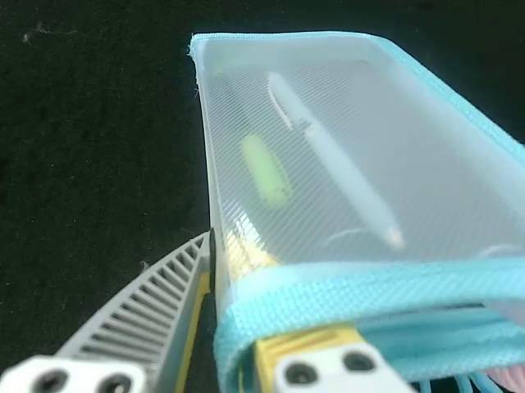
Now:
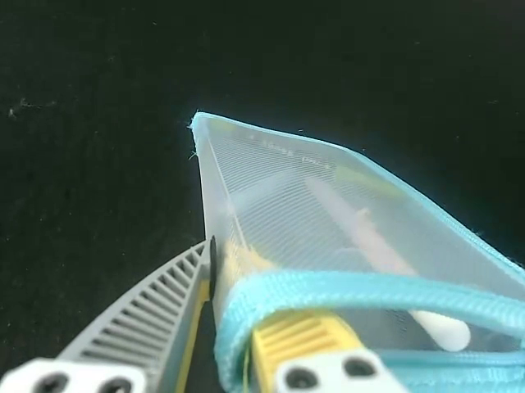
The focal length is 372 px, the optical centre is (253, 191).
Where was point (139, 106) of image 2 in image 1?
[174, 42]
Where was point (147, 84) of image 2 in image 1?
[184, 17]
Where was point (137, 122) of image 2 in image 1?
[170, 60]
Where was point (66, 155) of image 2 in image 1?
[86, 92]
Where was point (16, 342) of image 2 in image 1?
[15, 305]
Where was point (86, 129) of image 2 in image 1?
[111, 64]
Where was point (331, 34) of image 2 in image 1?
out of view
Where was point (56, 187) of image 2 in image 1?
[72, 128]
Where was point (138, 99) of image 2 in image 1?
[173, 34]
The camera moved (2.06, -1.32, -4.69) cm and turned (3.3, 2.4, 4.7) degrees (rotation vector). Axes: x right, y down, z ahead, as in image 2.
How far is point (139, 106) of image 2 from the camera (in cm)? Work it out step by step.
Same point in image 1: (174, 42)
Lens distortion: small
With the camera's turn undone = (174, 42) rotated by (-3.3, -2.4, -4.7) degrees = (148, 72)
Disparity in y = 72 - 106 = -34 px
Pixels from centre = 72 - 191 = -119 px
Depth = (focal length · move down - pixels from centre · move ahead) / disparity = (372 · (-1.32) - (-119) · (-4.69)) / (-34) = (-491.04 - 558.11) / (-34) = -1049.15 / (-34) = 30.9 cm
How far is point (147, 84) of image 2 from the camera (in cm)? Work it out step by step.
Same point in image 1: (184, 17)
Lens distortion: small
With the camera's turn undone = (184, 17) rotated by (-3.3, -2.4, -4.7) degrees = (157, 48)
Disparity in y = 48 - 84 = -36 px
Pixels from centre = 48 - 191 = -143 px
Depth = (focal length · move down - pixels from centre · move ahead) / disparity = (372 · (-1.32) - (-143) · (-4.69)) / (-36) = (-491.04 - 670.67) / (-36) = -1161.71 / (-36) = 32.3 cm
